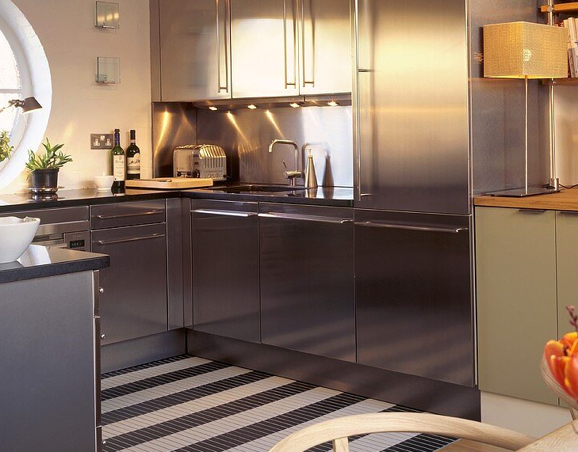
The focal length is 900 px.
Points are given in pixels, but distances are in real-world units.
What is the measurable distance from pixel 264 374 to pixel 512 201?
6.00ft

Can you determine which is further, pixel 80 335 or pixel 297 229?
pixel 297 229

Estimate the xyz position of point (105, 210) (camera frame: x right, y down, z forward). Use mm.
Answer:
(-974, -85, 4825)

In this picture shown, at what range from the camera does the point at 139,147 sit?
5.73 metres

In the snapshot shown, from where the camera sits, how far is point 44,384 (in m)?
2.60

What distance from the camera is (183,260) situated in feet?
17.1

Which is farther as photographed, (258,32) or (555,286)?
(258,32)

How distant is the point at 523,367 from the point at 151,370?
7.19 feet

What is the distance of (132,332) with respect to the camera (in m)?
4.97

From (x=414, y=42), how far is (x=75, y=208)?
1949mm

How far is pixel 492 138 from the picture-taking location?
12.9 feet

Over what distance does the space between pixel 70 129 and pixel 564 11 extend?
2.91m

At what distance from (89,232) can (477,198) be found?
208 cm

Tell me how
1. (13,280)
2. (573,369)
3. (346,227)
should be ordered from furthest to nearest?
(346,227), (13,280), (573,369)

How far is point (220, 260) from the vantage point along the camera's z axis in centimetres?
501

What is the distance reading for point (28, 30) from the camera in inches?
206

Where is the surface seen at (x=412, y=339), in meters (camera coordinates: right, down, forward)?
(0.56, 0.52, 4.07)

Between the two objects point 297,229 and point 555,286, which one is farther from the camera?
point 297,229

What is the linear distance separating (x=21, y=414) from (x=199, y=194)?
2665mm

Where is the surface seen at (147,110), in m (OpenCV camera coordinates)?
(-0.90, -0.74, 5.77)

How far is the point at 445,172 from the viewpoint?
12.7 feet

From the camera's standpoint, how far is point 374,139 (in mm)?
4163

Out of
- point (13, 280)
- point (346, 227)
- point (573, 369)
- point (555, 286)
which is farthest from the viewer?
point (346, 227)
